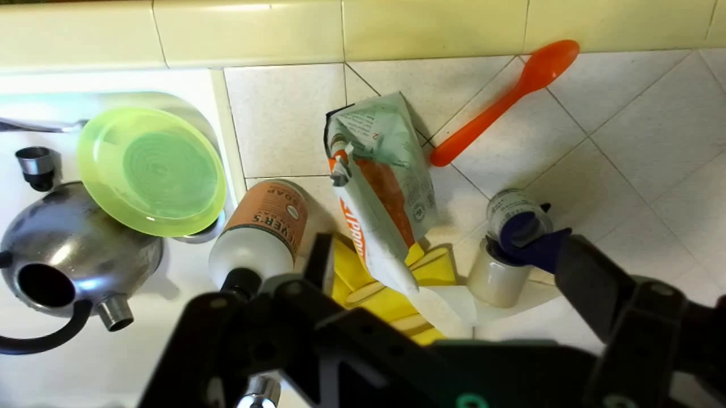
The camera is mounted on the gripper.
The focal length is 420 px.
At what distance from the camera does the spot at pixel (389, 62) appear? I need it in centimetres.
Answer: It's about 36.5 centimetres away.
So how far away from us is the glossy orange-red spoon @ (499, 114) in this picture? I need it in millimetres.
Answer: It's 380 millimetres away.
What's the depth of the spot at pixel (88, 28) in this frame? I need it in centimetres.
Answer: Its depth is about 35.0 centimetres.
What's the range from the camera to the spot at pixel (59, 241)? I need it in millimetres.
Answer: The spot at pixel (59, 241) sits about 539 millimetres away.
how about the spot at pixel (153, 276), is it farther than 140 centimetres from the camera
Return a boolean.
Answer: false
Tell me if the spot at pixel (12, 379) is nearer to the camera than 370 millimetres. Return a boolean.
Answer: false
